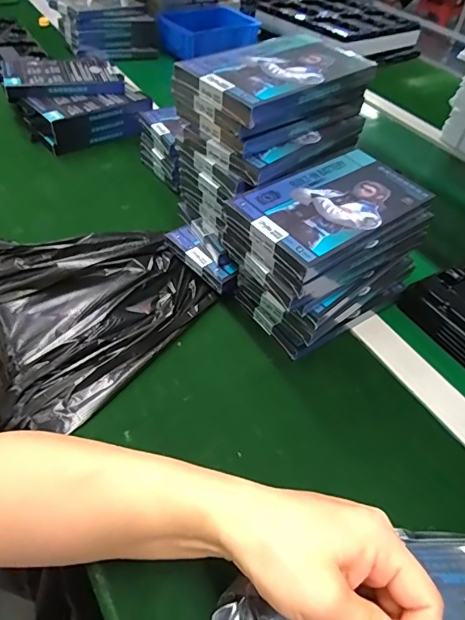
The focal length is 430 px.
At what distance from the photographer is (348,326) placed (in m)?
0.448

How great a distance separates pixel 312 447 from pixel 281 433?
0.092 ft

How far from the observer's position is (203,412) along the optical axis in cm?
37.0

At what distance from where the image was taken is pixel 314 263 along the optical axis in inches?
12.56

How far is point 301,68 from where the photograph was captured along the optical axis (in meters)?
0.381

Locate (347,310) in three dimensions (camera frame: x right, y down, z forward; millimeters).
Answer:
(108, 0, 408)

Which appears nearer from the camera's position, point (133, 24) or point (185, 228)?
point (185, 228)

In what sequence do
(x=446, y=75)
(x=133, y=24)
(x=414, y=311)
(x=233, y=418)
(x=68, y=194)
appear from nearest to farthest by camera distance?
(x=233, y=418), (x=414, y=311), (x=68, y=194), (x=133, y=24), (x=446, y=75)

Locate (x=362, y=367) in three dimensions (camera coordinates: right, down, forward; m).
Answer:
(0.126, 0.056, 0.419)

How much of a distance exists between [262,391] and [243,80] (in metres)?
0.265

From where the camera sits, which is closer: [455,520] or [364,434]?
[455,520]

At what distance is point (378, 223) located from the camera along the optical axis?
13.89 inches

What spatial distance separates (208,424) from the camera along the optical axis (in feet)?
1.193

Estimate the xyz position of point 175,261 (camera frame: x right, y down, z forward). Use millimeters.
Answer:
(-64, -54, 481)

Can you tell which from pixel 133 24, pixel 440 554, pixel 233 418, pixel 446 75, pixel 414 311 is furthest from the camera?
pixel 446 75

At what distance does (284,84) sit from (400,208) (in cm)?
14.1

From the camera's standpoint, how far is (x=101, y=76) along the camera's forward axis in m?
0.664

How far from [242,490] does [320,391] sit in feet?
0.595

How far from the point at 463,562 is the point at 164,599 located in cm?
20.3

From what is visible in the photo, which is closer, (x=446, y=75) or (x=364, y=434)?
(x=364, y=434)

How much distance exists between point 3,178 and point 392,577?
0.590 m

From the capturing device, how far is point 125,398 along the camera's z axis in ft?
1.219

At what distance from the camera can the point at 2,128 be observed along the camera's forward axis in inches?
25.55
